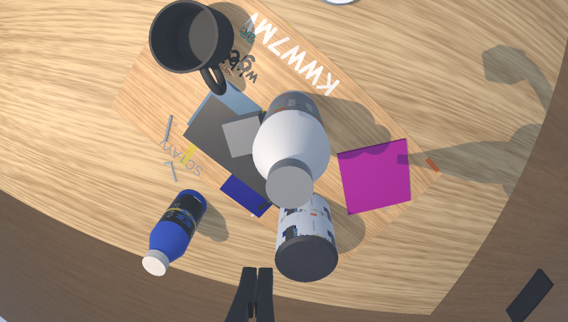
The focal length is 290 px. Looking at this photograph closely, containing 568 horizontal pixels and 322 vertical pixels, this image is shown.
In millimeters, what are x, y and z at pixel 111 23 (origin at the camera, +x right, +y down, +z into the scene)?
(-243, -193, 324)

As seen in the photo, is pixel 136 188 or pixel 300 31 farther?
pixel 136 188

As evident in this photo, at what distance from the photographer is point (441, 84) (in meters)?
0.341

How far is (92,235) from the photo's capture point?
46.7 cm

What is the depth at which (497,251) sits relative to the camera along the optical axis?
1.555 m

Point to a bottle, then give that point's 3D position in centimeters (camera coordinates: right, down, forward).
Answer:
(291, 145), at (0.5, -1.1, 20.0)

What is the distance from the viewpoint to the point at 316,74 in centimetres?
34.4

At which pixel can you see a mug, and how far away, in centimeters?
(192, 41), 32.9 centimeters

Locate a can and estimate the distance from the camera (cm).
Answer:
(306, 241), 30.5 cm

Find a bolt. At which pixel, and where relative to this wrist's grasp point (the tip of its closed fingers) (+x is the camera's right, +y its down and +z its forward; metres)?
[264, 204], offset (-0.017, 0.014, 0.292)

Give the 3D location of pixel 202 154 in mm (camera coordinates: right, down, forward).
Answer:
(-113, -9, 391)

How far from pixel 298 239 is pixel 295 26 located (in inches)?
9.84

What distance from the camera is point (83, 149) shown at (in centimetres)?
39.9

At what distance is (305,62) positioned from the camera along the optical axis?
0.339 meters

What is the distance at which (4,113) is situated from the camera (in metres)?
0.378

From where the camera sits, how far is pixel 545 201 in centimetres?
139.9

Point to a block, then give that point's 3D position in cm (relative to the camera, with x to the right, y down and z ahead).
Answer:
(242, 132), at (-5.0, -3.4, 34.1)

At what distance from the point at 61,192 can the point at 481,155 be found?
73.5 cm

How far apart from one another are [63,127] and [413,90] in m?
0.545

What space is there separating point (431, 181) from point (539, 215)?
192.3cm

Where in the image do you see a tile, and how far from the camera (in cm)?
[375,176], 38.6 cm

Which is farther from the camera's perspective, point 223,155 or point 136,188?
point 136,188

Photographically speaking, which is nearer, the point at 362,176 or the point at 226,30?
the point at 226,30
